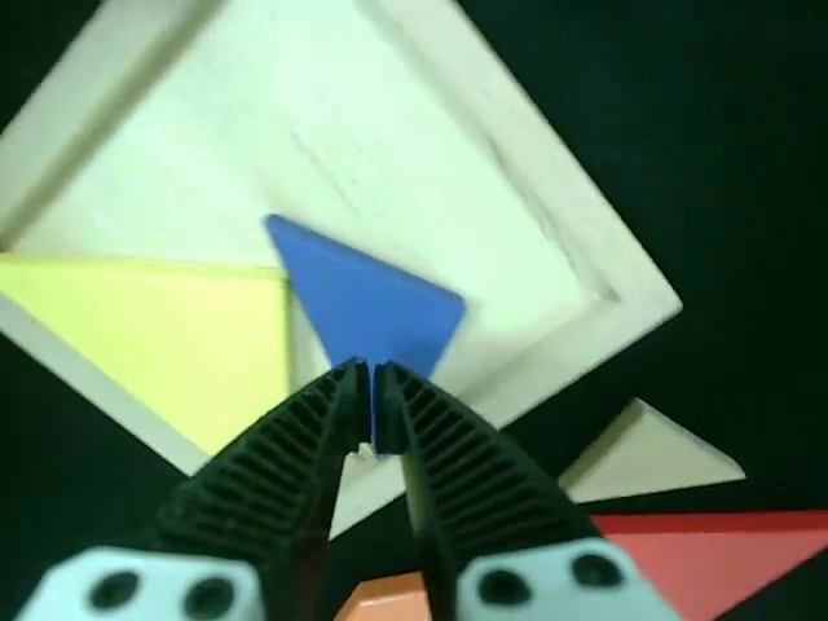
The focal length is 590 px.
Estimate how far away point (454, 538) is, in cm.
8.4
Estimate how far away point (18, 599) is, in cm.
17.6
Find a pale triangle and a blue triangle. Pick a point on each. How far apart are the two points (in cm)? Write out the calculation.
Pale triangle: pixel (648, 454), depth ≈ 14.9 cm
Blue triangle: pixel (369, 307), depth ≈ 13.2 cm
Offset in the image plane ≈ 7.9 cm
Depth offset = 14.9 - 13.2 = 1.7 cm
Distance = sqrt(offset in the image plane^2 + depth offset^2) = sqrt(7.9^2 + 1.7^2) = 8.1 cm
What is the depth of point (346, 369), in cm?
12.3
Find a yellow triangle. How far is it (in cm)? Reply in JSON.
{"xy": [168, 339], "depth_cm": 13.7}
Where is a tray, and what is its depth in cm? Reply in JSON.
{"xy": [549, 228], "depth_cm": 12.9}
